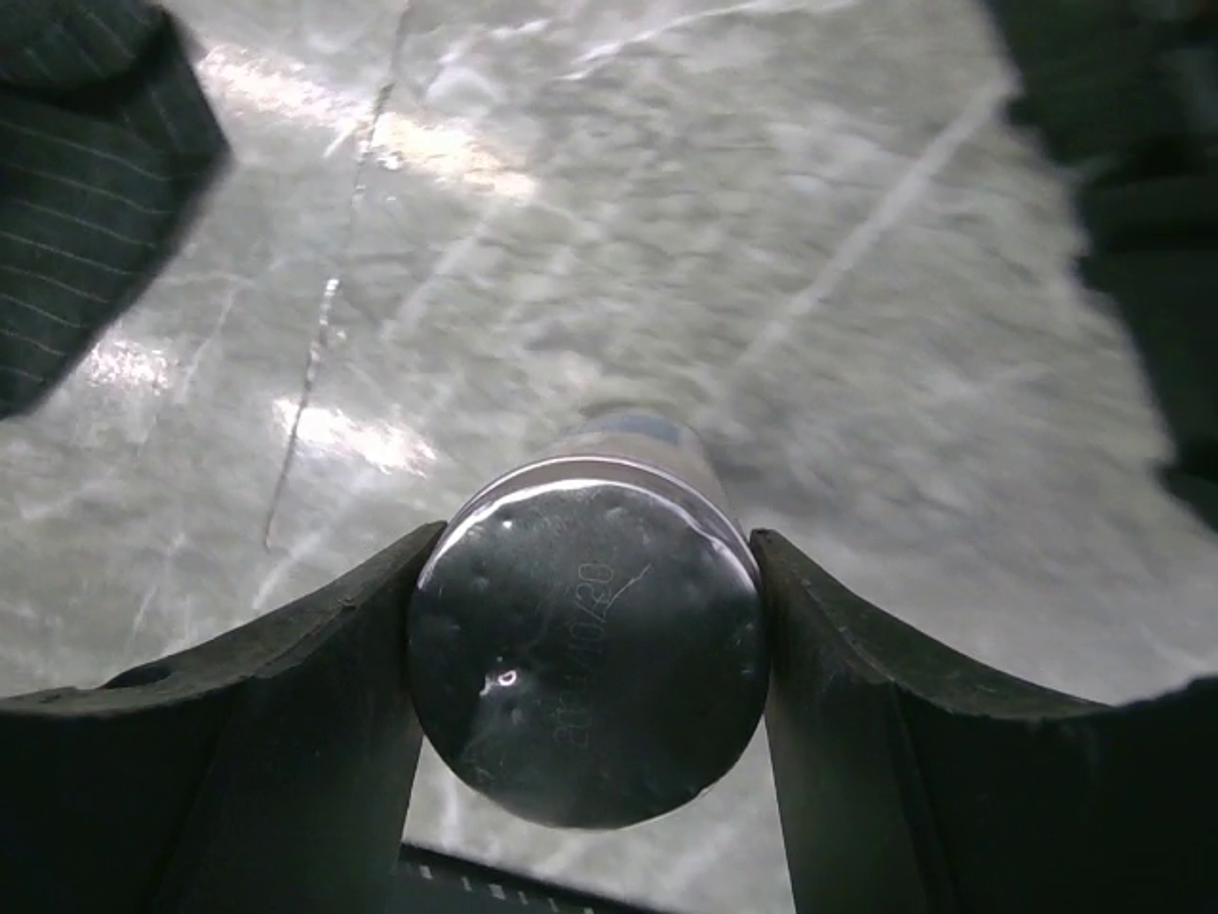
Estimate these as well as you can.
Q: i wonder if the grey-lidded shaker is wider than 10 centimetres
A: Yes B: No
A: B
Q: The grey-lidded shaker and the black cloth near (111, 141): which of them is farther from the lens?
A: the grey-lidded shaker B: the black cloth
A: B
